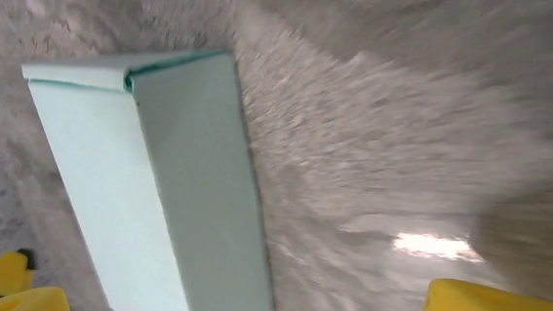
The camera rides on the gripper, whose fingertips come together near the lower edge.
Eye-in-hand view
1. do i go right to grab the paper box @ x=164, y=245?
Nope
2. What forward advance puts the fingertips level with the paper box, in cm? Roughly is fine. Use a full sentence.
The axial distance from the jaws to the paper box is 4cm.
